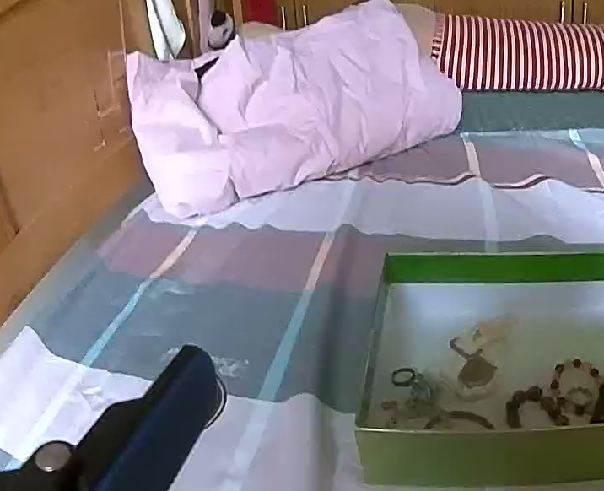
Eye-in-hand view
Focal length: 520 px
Query: Range to point 441,41? I need it in cm. Just the number.
Result: 107.3
Query: What's the camera depth reading for point 457,143? I need it in cm. Just the number.
Result: 84.1
Query: what is distance between point 6,85 and point 457,143
I need it in cm. Just the number.
Result: 70.0
Query: how far away is point 465,128 from point 441,41
I need it in cm. Just the number.
Result: 29.9
Query: Given point 465,128 and point 421,362, return the one closer to the camera.
Result: point 421,362
Query: Say which is more distant from the camera: point 6,85 or point 295,4.
Result: point 295,4
Query: What's the depth of point 591,34 in this frame? I need it in cm. Just the number.
Result: 100.7
